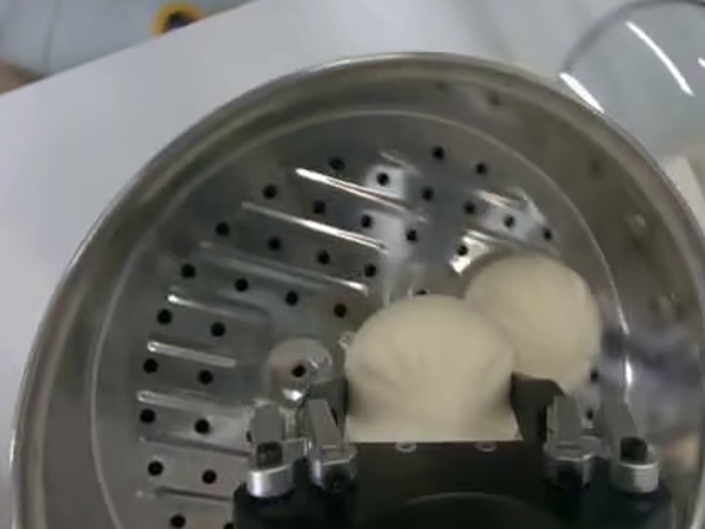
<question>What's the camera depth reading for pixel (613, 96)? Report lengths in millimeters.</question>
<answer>468 mm</answer>
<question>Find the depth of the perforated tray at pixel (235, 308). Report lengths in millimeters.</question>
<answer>266 mm</answer>
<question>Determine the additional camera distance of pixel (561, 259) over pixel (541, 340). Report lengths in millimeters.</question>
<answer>43 mm</answer>
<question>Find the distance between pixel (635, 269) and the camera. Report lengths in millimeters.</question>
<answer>281 mm</answer>
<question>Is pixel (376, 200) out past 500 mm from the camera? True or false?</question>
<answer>False</answer>
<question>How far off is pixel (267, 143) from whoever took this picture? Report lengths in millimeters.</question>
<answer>267 mm</answer>
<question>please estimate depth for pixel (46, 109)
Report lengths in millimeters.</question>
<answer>388 mm</answer>
